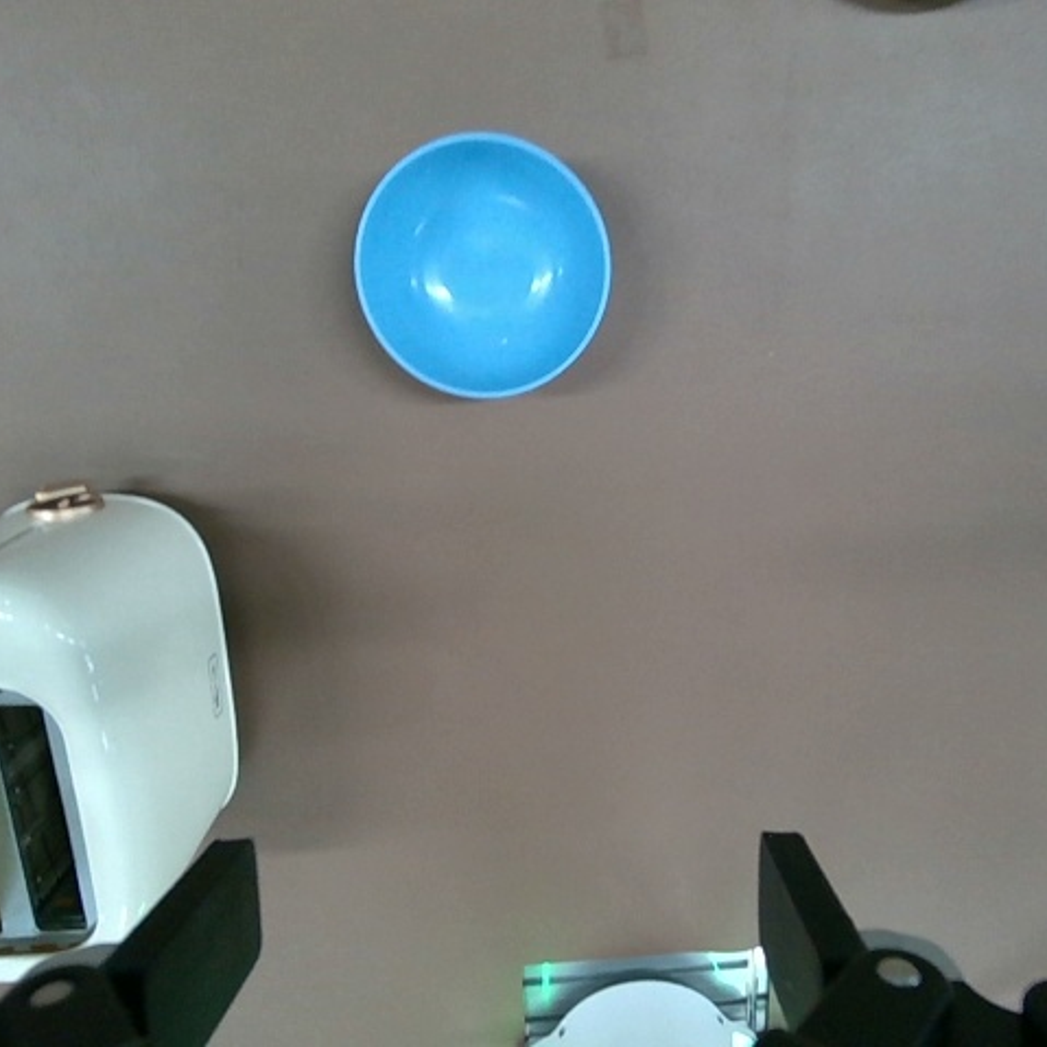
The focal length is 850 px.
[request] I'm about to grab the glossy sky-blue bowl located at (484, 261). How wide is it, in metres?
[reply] Around 0.136 metres across.
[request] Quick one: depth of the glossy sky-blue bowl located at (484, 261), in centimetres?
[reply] 48.6 centimetres, roughly.
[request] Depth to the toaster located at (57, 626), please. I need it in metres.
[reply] The camera is 0.384 metres from the toaster located at (57, 626).
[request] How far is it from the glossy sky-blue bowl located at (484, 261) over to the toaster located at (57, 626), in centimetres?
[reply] That's roughly 29.0 centimetres.
